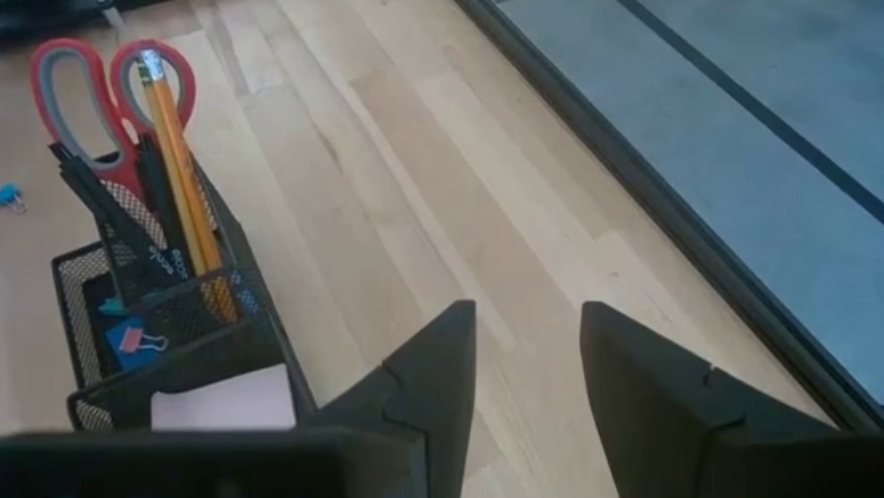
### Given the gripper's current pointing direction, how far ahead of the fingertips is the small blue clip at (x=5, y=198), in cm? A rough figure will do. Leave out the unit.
26

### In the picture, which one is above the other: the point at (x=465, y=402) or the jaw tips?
The jaw tips.

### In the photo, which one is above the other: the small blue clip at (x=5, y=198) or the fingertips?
The small blue clip at (x=5, y=198).

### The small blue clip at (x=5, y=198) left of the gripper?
Yep.

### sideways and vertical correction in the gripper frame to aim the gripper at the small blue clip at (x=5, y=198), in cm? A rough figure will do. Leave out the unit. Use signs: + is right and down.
[-36, 4]

